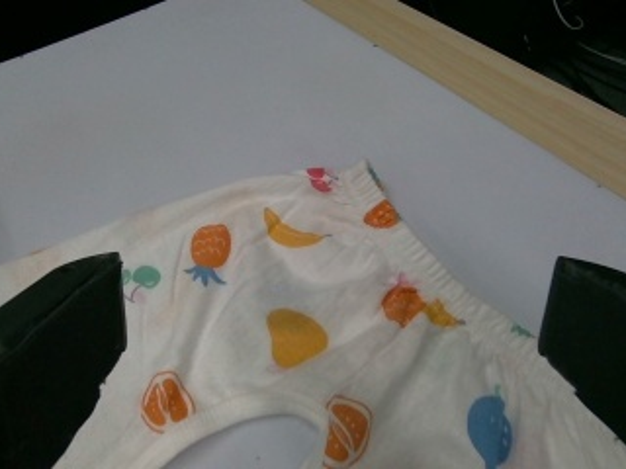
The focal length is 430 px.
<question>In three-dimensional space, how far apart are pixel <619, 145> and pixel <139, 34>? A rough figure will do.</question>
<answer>Close to 41 centimetres.</answer>
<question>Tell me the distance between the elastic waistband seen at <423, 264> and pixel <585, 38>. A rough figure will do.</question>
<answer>161 centimetres</answer>
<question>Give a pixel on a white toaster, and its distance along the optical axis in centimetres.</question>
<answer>I can't spot any white toaster.</answer>
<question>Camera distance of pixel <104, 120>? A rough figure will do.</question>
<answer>It's roughly 32 centimetres from the lens.</answer>
